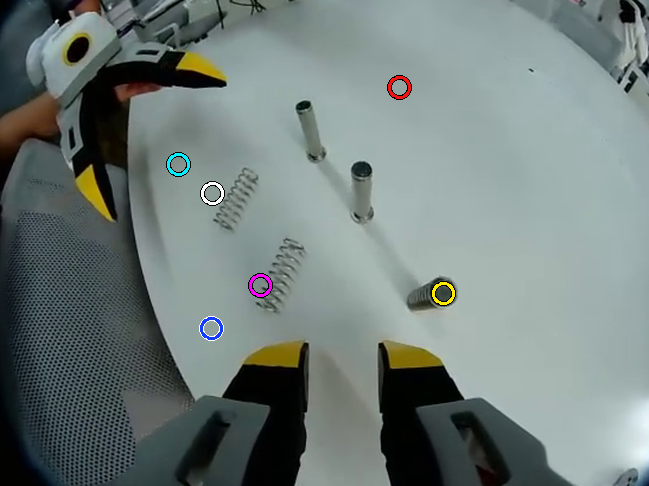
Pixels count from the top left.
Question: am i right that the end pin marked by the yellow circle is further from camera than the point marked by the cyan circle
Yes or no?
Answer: No.

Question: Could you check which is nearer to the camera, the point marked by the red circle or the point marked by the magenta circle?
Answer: The point marked by the magenta circle.

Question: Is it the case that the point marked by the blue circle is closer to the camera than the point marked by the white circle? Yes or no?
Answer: Yes.

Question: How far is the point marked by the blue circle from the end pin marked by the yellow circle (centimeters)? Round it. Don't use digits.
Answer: Sixteen centimetres.

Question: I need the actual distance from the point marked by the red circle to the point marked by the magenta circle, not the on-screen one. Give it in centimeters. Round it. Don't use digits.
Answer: Twenty-four centimetres.

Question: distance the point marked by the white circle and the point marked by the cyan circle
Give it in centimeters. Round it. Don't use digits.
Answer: Seven centimetres.

